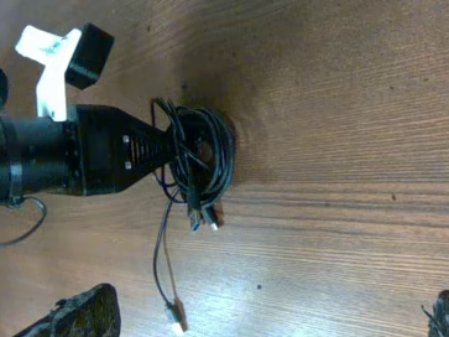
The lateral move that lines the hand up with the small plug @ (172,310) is 11.7cm to the left.
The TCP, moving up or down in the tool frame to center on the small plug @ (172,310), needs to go 25.3cm down.
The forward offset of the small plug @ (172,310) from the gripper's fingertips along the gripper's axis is 25.1cm.
